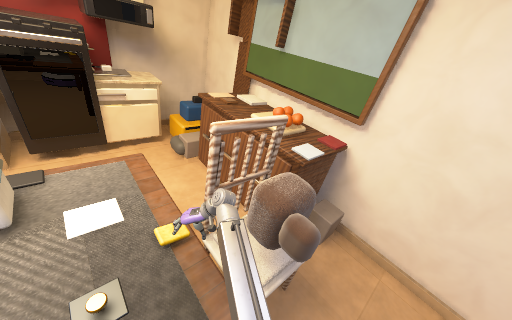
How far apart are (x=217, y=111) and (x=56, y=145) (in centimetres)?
181.5

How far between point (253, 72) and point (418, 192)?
86.44 inches

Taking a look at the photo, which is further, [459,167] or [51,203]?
[459,167]

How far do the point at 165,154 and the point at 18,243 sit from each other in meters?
2.121

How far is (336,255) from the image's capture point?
1978 mm

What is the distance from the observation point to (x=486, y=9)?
1.198 m

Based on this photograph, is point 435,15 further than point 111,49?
No

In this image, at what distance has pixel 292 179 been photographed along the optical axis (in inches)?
39.87

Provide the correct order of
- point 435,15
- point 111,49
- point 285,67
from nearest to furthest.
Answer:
point 435,15, point 285,67, point 111,49

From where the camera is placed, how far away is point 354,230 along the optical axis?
7.015 feet

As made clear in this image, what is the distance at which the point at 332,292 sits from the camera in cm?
166.1

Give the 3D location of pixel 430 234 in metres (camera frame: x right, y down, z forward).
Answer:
(1.444, 0.616, 1.648)

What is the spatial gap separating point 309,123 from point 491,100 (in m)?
1.333

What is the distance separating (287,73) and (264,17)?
2.373 feet

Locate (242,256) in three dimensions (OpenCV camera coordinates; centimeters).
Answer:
(-3.4, 24.2, 49.9)

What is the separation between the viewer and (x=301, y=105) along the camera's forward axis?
2283 mm

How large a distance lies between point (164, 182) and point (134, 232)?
1.535m

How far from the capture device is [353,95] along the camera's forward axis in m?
1.772

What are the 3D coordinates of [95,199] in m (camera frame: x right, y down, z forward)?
(-0.811, 0.200, 1.006)

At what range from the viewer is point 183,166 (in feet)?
8.759

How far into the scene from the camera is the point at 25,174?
1.025 m

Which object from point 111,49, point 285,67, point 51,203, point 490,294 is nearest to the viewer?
point 51,203

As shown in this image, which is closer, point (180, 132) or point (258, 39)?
point (258, 39)
